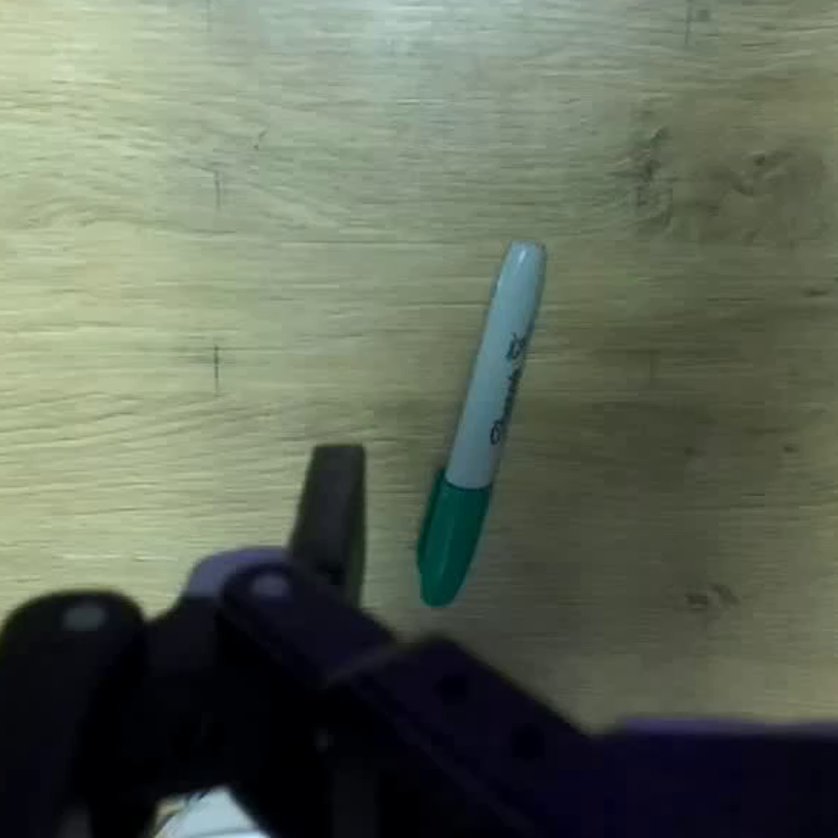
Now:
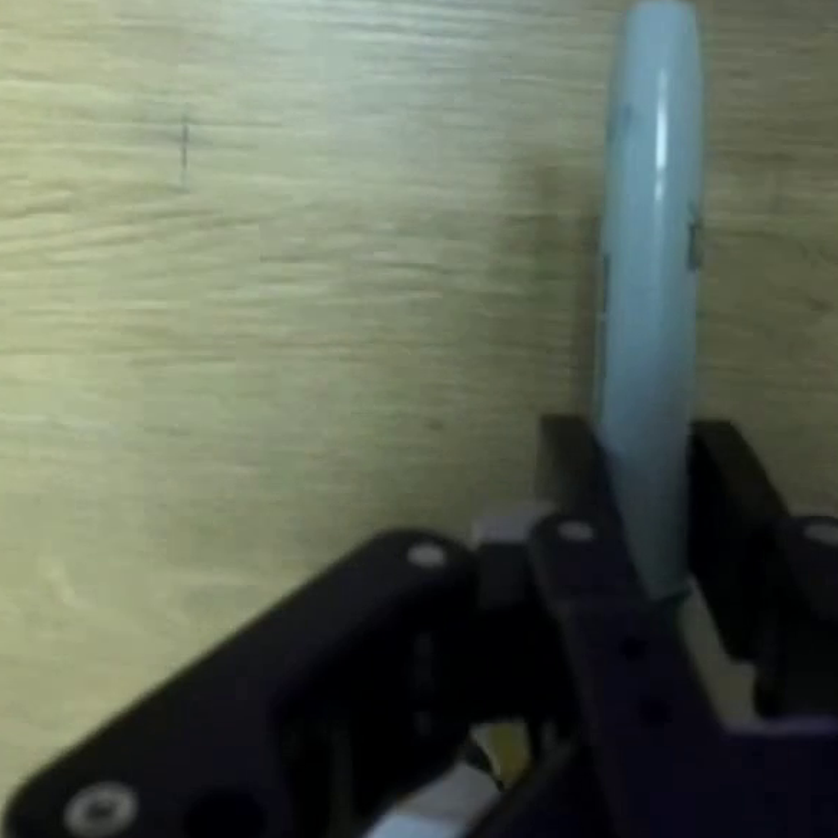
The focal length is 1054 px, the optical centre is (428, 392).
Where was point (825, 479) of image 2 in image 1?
[701, 569]
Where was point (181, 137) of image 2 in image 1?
[213, 359]
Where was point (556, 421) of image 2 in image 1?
moved
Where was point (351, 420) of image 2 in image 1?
hidden
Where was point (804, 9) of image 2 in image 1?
[661, 250]
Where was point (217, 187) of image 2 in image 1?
[241, 392]
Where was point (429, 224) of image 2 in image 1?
[397, 409]
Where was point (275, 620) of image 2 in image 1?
on the gripper
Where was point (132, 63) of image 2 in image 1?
[174, 311]
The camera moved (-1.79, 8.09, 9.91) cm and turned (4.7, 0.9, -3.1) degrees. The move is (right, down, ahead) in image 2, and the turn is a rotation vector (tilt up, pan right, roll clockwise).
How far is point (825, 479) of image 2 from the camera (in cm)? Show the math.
In image 1: (701, 569)
Lens distortion: small
Without the rotation = (701, 569) rotated by (-4.7, -0.9, 3.1) degrees = (676, 673)
Shift in y = 673 - 479 = 194 px
Pixels from centre = 673 - 392 = 281 px
Depth = (focal length * move down - pixels from centre * move ahead) / shift = (1054 * 8.09 - 281 * 9.91) / 194 = (8526.86 - 2784.71) / 194 = 5742.15 / 194 = 29.6 cm
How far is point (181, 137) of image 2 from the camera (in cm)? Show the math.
In image 1: (213, 359)
Lens distortion: small
Without the rotation = (213, 359) rotated by (-4.7, -0.9, 3.1) degrees = (195, 433)
Shift in y = 433 - 137 = 296 px
Pixels from centre = 433 - 392 = 41 px
Depth = (focal length * move down - pixels from centre * move ahead) / shift = (1054 * 8.09 - 41 * 9.91) / 296 = (8526.86 - 406.31) / 296 = 8120.55 / 296 = 27.4 cm
